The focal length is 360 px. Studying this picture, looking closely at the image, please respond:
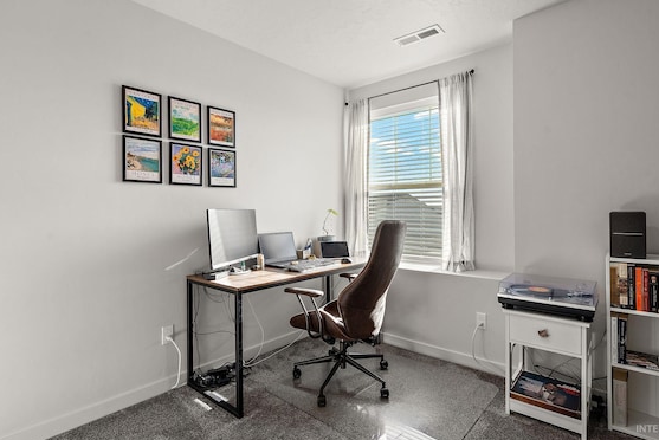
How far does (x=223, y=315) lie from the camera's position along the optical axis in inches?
114

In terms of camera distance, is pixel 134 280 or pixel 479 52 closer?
pixel 134 280

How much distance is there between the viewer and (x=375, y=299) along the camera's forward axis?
238 centimetres

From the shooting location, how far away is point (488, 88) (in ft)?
9.82

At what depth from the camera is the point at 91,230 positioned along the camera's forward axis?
2.25m

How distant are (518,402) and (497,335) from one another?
63cm

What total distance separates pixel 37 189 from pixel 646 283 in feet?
10.9

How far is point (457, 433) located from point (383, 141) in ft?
8.71

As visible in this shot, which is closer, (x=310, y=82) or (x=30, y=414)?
(x=30, y=414)

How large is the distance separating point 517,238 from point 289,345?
2157mm

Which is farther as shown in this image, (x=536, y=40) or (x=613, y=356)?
(x=536, y=40)

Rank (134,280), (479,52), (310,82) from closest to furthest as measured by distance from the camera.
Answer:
1. (134,280)
2. (479,52)
3. (310,82)

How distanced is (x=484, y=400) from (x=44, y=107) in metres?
3.18

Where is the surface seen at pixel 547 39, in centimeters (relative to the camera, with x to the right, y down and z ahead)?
(148, -123, 239)

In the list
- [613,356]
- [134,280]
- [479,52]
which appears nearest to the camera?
[613,356]

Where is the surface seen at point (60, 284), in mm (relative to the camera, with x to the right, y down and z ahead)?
(-1525, 365, 2135)

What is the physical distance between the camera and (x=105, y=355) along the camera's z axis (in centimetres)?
230

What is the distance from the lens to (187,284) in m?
2.63

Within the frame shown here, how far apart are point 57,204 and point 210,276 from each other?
0.95 meters

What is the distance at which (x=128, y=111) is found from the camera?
7.73 ft

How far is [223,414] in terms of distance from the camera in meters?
2.27

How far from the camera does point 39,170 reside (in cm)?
205

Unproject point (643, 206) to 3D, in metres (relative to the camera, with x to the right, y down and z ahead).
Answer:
(1.86, -0.08, 2.08)
